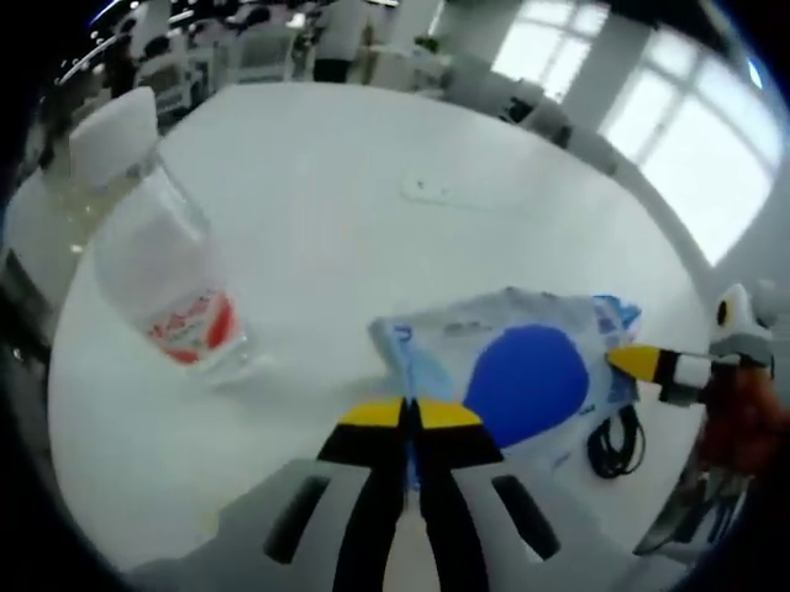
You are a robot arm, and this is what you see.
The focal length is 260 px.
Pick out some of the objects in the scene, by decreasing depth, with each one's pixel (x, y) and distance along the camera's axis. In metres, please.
- white chair: [548, 120], 1.587 m
- white chair: [588, 146], 1.031 m
- blue and white plastic packet: [533, 366], 0.141 m

